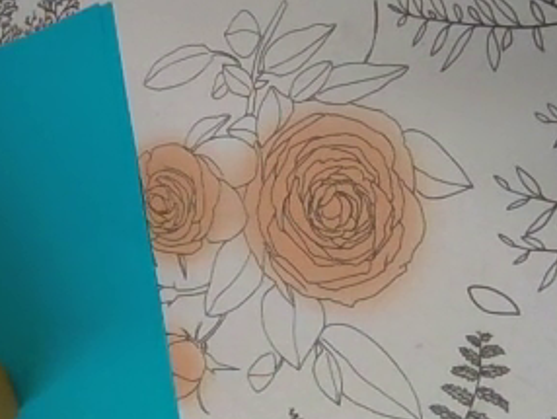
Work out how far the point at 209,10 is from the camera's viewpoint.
About 16.9 centimetres from the camera.

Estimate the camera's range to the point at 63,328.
Depth: 20.1 centimetres.

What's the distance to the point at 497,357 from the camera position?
About 14.3 centimetres from the camera.

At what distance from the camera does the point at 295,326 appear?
Roughly 16.4 centimetres from the viewpoint.

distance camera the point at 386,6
Roughly 14.8 centimetres from the viewpoint.

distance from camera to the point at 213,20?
The depth is 16.8 centimetres.

